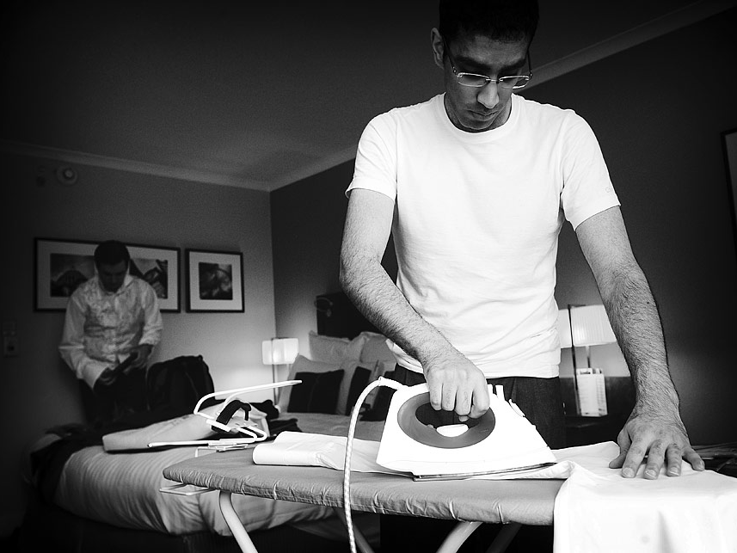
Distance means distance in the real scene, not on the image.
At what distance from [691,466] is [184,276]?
513 centimetres

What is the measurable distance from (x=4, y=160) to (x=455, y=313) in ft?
14.9

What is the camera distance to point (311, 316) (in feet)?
18.6

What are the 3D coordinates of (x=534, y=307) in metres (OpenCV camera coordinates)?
(0.30, 0.06, 1.23)

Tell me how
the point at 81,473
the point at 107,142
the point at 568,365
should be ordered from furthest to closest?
the point at 107,142 → the point at 568,365 → the point at 81,473

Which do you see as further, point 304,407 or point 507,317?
point 304,407

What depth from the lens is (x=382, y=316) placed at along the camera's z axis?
102 centimetres

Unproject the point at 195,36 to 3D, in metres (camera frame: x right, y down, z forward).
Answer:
(-0.87, -1.20, 3.48)

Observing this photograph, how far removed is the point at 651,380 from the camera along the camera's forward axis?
938mm

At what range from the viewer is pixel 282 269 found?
607 centimetres

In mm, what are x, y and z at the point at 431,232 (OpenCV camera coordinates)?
(113, -79, 1236)

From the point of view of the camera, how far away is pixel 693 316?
3167 mm

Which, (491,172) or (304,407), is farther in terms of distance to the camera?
(304,407)

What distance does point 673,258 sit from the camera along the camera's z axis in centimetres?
323

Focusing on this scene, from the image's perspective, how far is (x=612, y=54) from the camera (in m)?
3.55

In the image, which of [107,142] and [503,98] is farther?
[107,142]

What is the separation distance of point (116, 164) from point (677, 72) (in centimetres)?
399

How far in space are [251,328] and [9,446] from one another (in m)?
2.04

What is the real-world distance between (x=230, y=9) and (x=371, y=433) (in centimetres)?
203

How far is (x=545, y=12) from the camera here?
10.9 feet

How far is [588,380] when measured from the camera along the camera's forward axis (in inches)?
129

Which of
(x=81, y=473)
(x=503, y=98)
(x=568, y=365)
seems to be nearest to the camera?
(x=503, y=98)

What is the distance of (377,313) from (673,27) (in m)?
2.95
